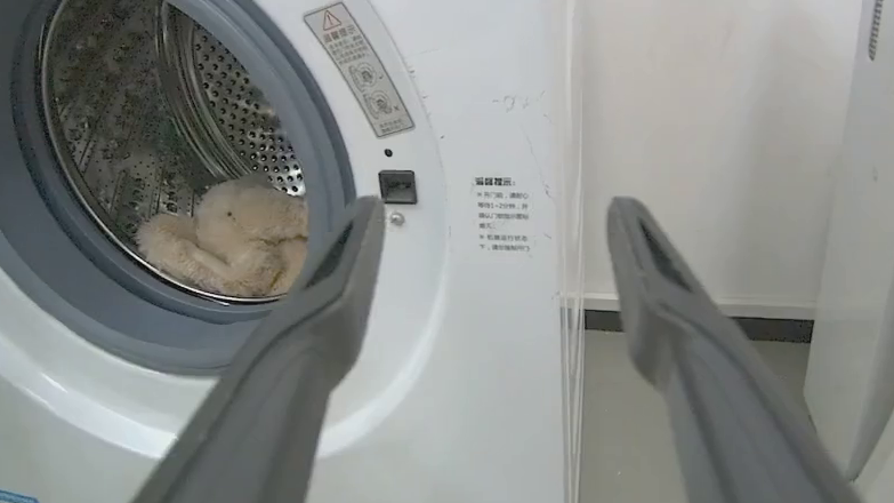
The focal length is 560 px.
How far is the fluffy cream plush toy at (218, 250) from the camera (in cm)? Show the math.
Actual size ≈ 11.6 cm
Edges: (211, 290), (233, 180)
Size in pixels = √((233 - 211)² + (290 - 180)²) = 112 px
Depth = focal length × actual size / size in pixels = 560 × 11.6 / 112 = 58.0 cm
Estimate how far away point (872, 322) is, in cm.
55.4
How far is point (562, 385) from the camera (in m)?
0.368
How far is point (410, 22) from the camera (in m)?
0.293
